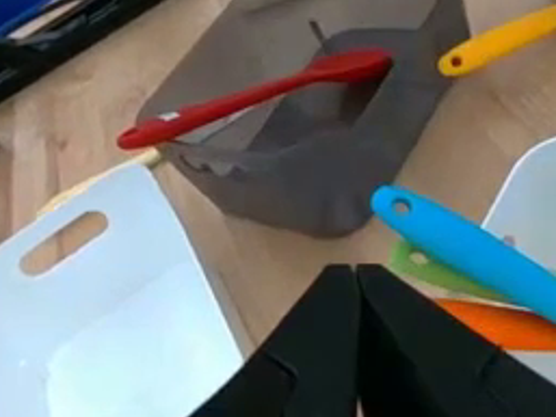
Query: What's the camera's distance to the spot at (x=507, y=251) in m?
Result: 0.229
Query: Range to the spot at (x=546, y=158) in m?
Result: 0.265
Query: Under 0.7 meters from the camera, the red utensil at (x=262, y=96)?
Result: Yes.
Query: distance from camera to the spot at (x=159, y=232) in m?
Result: 0.418
